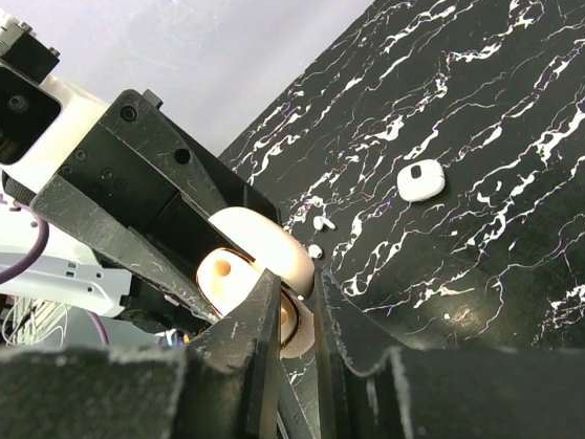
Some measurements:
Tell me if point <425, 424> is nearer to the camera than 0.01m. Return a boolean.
false
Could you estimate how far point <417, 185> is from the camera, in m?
approximately 0.465m
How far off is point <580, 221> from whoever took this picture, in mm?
approximately 374mm
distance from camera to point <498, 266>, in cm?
approximately 40.1cm
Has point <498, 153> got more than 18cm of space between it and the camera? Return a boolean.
true
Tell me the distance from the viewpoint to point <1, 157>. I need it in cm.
approximately 19.8cm
